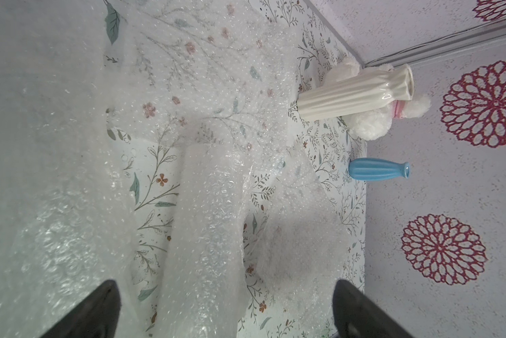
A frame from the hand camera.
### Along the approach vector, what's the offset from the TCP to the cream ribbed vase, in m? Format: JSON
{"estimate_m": 0.339}

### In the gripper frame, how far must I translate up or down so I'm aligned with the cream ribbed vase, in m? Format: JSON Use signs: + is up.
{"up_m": 0.002}

